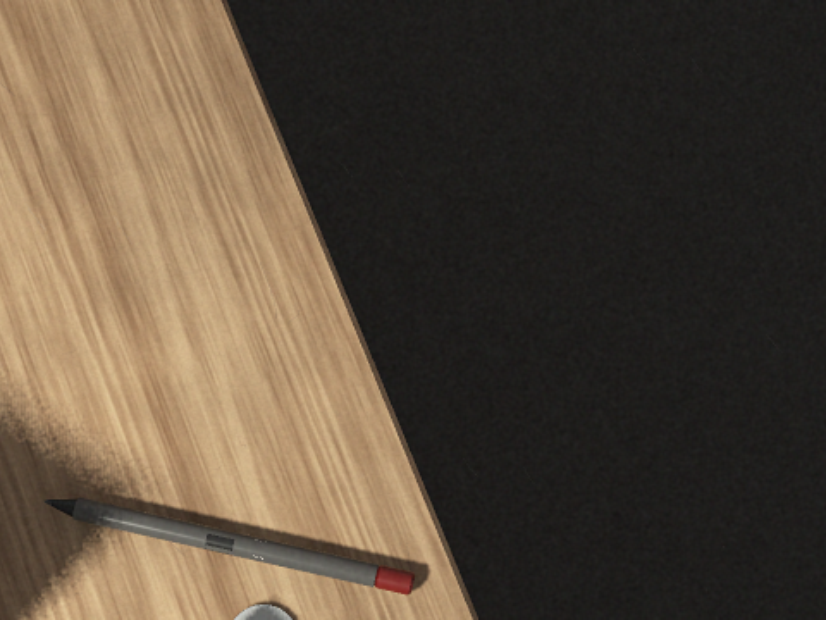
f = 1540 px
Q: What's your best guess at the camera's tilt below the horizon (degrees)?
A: 78
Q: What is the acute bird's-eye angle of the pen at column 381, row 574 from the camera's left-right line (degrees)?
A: 12
